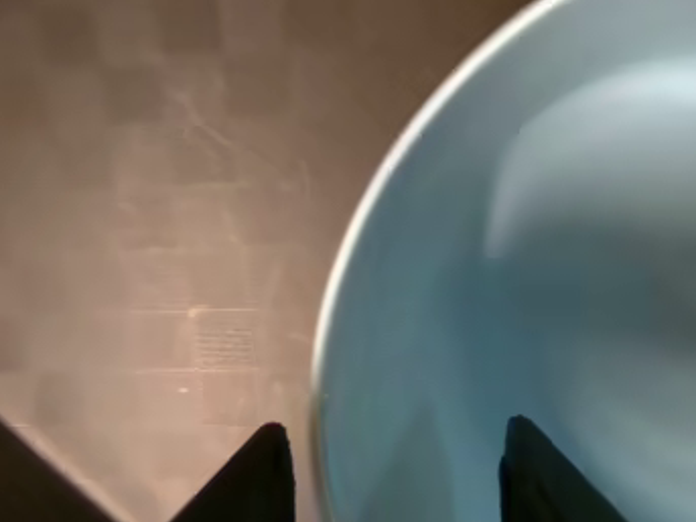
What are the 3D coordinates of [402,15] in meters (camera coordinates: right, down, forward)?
(0.010, -0.043, 0.113)

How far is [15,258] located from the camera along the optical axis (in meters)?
0.14

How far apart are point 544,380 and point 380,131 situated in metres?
0.06

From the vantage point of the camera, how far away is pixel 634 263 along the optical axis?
0.379ft

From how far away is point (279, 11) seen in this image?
0.12 metres

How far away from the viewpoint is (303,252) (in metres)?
0.13

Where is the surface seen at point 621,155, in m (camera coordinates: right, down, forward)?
(0.047, -0.018, 0.110)

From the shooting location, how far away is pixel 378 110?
0.386 ft

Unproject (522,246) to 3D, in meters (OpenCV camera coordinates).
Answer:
(0.032, -0.003, 0.118)

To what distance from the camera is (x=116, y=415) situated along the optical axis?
0.457 feet

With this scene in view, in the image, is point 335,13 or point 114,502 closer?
point 335,13

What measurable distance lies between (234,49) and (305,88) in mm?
15

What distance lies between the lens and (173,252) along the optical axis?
13.0cm

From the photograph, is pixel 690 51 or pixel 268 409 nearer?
pixel 690 51

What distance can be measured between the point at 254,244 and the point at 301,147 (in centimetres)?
2.1

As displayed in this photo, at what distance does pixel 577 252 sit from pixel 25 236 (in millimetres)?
107

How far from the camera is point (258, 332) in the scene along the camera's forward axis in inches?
5.15

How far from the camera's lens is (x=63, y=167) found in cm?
13.0

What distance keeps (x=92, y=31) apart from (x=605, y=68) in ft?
0.30

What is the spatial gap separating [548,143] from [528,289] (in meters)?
0.03
